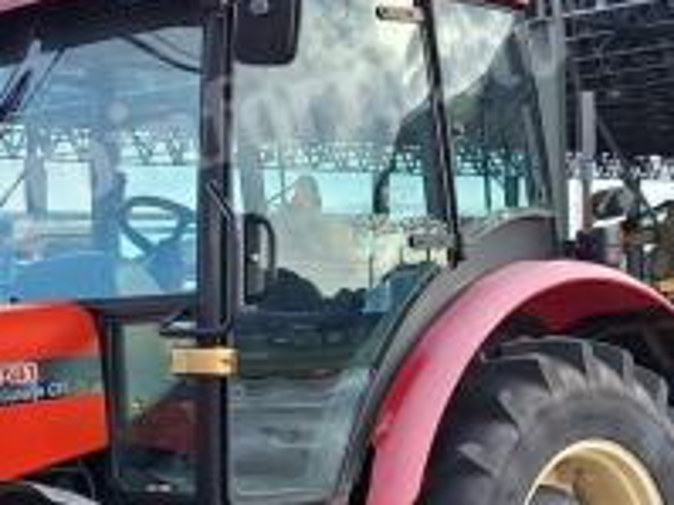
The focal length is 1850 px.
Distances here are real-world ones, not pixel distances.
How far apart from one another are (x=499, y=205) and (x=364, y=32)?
67cm

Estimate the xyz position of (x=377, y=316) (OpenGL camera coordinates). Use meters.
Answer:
(0.10, -0.16, -4.61)

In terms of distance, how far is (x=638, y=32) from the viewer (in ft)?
79.1

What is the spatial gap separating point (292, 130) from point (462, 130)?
0.64m

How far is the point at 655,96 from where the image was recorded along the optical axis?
1377 inches

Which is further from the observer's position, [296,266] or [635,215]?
[635,215]

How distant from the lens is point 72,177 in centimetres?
450

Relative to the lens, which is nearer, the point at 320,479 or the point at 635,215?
the point at 320,479

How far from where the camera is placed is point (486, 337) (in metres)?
4.66

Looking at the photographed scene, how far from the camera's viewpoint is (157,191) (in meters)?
4.36

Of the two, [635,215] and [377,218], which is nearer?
[377,218]

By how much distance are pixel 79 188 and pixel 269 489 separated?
2.84 ft

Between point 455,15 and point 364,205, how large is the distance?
2.13 feet

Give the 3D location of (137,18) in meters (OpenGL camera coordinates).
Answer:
(-0.48, 0.55, -4.44)

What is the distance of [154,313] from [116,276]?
164 millimetres

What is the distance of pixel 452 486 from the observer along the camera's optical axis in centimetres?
452

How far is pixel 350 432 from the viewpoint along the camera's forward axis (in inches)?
176

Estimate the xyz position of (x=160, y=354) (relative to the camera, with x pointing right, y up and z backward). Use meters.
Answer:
(-0.41, -0.23, -4.24)

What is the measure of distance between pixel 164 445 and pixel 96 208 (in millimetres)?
614

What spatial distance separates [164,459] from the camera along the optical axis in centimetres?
424

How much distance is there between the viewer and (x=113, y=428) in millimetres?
4226
